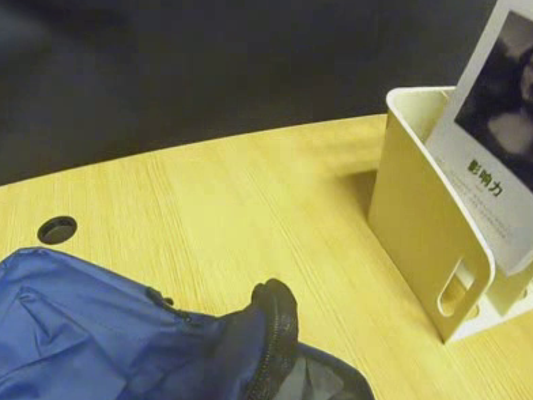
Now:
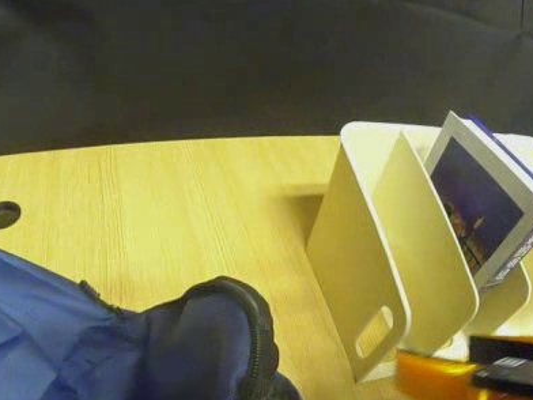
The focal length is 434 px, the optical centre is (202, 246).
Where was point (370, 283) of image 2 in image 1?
[440, 243]
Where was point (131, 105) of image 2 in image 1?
[171, 106]
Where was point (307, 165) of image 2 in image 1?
[352, 145]
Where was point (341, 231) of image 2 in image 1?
[403, 196]
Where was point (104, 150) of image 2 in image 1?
[149, 155]
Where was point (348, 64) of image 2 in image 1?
[373, 42]
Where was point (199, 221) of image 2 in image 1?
[259, 210]
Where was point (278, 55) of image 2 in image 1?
[305, 40]
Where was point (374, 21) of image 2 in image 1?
out of view
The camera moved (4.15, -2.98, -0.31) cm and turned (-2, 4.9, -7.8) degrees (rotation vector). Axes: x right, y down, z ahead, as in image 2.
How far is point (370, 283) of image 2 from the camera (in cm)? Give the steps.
In image 1: (440, 243)
Lens distortion: too large to triangulate
Depth: about 41.8 cm
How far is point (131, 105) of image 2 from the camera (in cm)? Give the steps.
In image 1: (171, 106)
Lens distortion: too large to triangulate
Depth: about 61.1 cm
